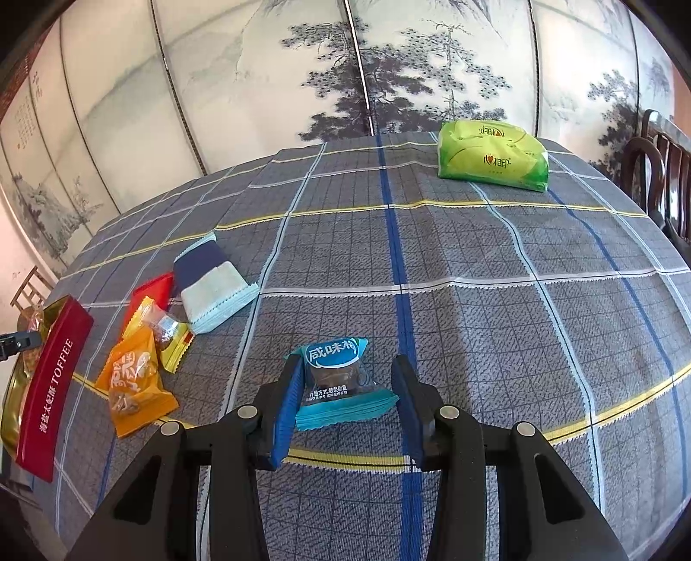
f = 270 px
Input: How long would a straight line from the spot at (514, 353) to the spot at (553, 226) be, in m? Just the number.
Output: 0.156
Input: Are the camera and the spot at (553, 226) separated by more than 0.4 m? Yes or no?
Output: No.
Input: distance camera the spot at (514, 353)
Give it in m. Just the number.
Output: 0.126
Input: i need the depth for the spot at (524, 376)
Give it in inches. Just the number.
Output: 4.5
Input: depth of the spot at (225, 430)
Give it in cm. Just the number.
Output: 6.5
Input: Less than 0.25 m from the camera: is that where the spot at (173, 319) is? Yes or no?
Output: Yes.
